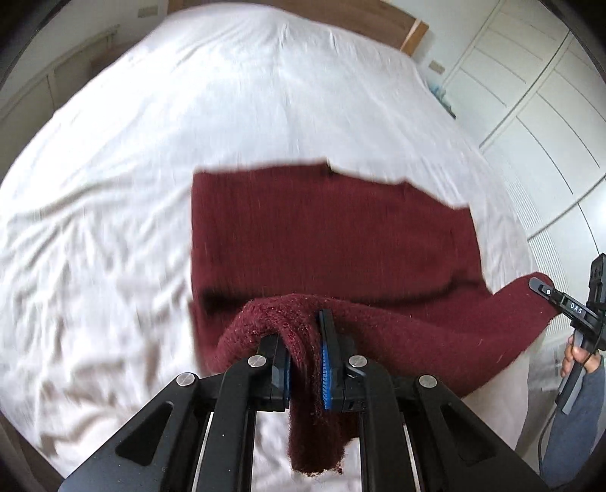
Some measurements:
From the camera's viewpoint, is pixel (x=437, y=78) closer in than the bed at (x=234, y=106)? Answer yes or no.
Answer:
no
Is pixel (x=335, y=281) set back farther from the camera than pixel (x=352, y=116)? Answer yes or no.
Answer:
no
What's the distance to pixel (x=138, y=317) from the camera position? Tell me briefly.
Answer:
I'd say 21.4 cm.
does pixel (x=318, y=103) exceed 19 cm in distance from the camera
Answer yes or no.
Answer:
yes
